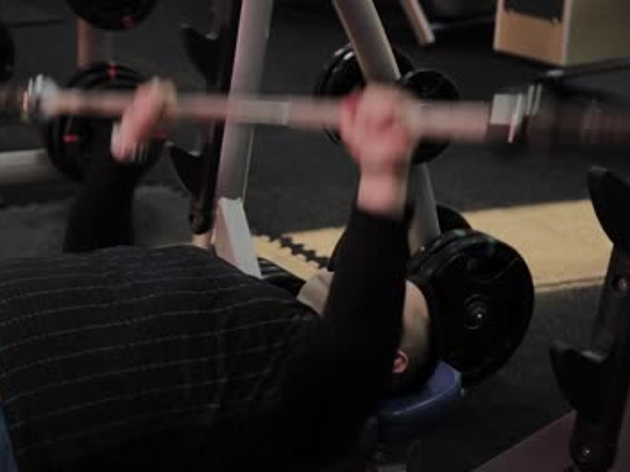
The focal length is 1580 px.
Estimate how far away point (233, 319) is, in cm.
348.9
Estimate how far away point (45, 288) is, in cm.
343.8
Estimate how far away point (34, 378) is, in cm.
331.3
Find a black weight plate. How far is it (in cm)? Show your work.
Location: (482, 290)
Opposite edges: (460, 231), (494, 370)
Apparent size = √((494 − 460)² + (370 − 231)²) = 143 px
Real size ≈ 39.0 cm
Distance from the camera = focal length × real size / apparent size = 1580 × 39.0 / 143 = 430.9 cm
